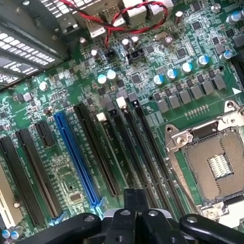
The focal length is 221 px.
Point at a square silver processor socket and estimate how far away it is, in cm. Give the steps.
Position in the image: (220, 168)
Edge pixels: (203, 122), (241, 216)
Span in pixels = √((241 − 203)² + (216 − 122)²) = 101 px
Real span ≈ 8.7 cm
Depth = focal length × real span ÷ span in pixels = 221 × 8.7 ÷ 101 = 19.0 cm
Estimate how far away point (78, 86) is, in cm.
20.8
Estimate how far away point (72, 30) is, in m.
0.181
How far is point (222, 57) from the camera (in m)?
0.189
